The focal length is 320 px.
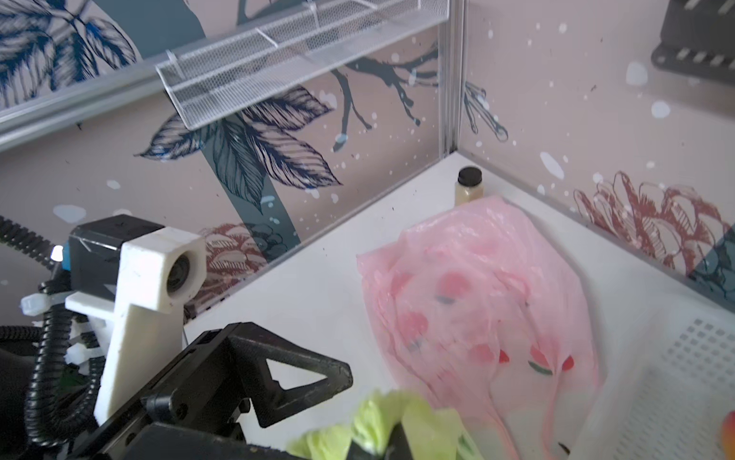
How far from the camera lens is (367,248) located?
658 mm

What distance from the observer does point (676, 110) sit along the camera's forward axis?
0.46 m

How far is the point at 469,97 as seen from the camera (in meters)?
0.76

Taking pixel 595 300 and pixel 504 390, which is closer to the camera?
pixel 504 390

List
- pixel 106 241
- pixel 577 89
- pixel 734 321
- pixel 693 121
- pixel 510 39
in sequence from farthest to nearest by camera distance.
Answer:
pixel 510 39 → pixel 577 89 → pixel 693 121 → pixel 734 321 → pixel 106 241

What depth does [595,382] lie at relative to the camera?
0.43m

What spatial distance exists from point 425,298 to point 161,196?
18.74 inches

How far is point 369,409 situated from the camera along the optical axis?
90 millimetres

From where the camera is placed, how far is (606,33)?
487mm

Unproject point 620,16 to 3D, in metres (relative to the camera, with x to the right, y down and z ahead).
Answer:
(0.366, -0.286, 0.463)

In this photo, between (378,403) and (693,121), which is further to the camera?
(693,121)

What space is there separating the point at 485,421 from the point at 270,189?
527mm

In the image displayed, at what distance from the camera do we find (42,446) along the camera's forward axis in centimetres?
16.1

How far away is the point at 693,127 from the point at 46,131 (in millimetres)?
861

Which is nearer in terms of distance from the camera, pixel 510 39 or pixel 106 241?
pixel 106 241

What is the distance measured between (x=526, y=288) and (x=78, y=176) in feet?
2.31

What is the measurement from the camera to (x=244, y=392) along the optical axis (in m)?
0.21

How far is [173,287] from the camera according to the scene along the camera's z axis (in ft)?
0.51

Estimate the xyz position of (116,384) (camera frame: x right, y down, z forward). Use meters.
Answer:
(-0.115, 0.067, 0.149)

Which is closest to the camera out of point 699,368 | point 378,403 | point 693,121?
point 378,403

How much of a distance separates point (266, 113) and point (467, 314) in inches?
18.60

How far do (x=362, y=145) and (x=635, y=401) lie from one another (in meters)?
0.62

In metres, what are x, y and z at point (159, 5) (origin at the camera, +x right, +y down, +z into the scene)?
(-0.269, -0.270, 0.433)
